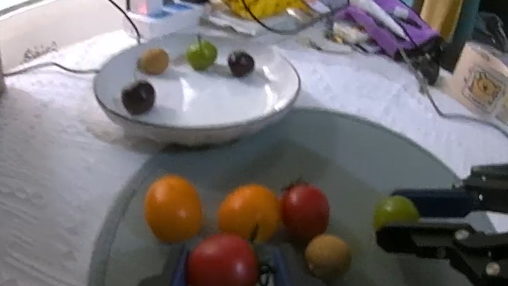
Input: How wide should I open the fingers to get around the dark cherry at column 138, row 97? Round it. Answer in a sentence.
Output: The real-world width of the dark cherry at column 138, row 97 is close to 3 centimeters.
Input: Estimate how far the dark cherry at column 138, row 97 lies from the white plate at column 210, row 106 in the physical scene. Round it. Answer in a sentence.
Output: A string stretched from the white plate at column 210, row 106 to the dark cherry at column 138, row 97 would measure 6 centimeters.
Input: How far away from the viewer does the white plate at column 210, row 106 sit? Round it. Answer in a sentence.
Output: The white plate at column 210, row 106 appears at a camera distance of 25 centimeters.
